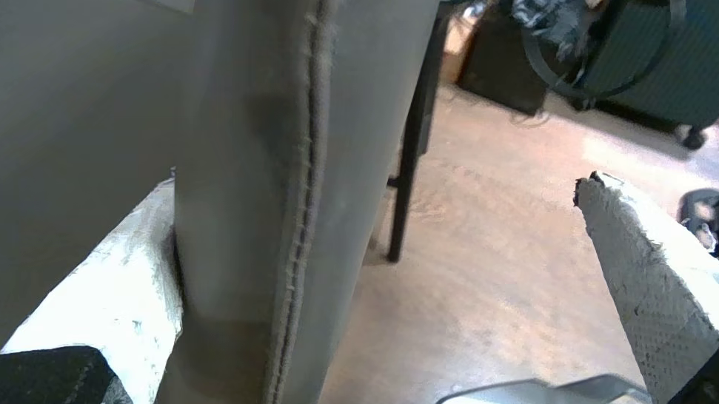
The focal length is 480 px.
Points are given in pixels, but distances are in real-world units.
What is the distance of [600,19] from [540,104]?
0.975ft

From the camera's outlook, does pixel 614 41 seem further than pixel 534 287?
Yes

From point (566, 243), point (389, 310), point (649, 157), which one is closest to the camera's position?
point (389, 310)

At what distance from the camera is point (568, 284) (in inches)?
44.44

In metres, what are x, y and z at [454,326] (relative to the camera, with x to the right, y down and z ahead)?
(0.191, 0.253, 0.969)

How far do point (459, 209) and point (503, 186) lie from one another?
185mm

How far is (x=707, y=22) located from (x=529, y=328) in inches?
42.90

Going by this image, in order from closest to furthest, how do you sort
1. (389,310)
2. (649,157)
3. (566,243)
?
(389,310) < (566,243) < (649,157)

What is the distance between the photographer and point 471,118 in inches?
60.95

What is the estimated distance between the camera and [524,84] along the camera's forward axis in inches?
58.98

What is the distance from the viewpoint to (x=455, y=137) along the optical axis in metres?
1.456

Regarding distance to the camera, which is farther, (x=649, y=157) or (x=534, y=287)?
(x=649, y=157)

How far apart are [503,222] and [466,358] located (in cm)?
43.3

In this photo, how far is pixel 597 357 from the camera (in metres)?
0.988

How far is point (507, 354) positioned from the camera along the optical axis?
948mm

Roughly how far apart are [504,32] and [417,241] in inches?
28.14

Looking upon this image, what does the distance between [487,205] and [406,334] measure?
484 mm

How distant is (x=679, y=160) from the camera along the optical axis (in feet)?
5.350

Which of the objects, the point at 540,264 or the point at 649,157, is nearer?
the point at 540,264

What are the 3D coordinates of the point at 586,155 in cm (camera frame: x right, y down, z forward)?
(73.2, -14.9, 156.0)

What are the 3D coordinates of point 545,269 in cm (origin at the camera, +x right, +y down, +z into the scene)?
(44.2, 16.2, 114.8)

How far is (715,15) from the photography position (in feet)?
4.537

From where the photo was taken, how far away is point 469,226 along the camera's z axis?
1.196 meters
